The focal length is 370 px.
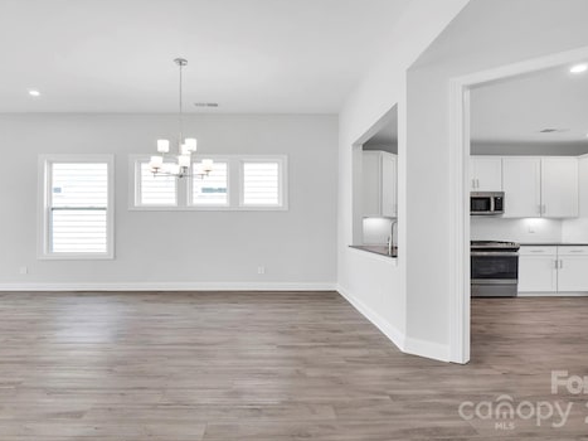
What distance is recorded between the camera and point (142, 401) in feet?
7.48

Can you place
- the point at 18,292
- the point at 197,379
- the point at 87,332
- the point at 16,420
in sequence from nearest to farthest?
the point at 16,420 → the point at 197,379 → the point at 87,332 → the point at 18,292

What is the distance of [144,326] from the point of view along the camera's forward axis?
397 centimetres

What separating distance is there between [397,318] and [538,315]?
258 centimetres

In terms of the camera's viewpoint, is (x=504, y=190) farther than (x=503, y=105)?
Yes

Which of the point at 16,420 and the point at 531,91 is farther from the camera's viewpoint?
the point at 531,91

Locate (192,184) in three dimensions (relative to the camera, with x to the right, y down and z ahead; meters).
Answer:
(-1.74, -0.61, 6.25)

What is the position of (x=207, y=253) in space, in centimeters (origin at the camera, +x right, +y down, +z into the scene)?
(-148, 56, 621)

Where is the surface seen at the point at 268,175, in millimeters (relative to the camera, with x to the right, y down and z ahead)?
(-443, -767, 6357)

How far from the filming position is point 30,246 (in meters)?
6.04

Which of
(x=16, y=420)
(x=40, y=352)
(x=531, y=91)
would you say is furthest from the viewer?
(x=531, y=91)

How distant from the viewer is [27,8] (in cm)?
310

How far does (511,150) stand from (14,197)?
29.2ft

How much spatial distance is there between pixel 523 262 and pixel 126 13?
258 inches

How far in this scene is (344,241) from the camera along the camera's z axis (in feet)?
19.4

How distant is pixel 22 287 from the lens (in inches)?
236

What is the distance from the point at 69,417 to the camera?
2072mm

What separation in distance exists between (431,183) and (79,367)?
10.3 ft

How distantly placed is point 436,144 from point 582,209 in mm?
5275

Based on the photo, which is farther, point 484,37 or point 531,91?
point 531,91

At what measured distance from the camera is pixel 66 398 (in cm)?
230

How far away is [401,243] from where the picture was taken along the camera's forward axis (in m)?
3.31

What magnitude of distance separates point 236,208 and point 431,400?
14.7ft
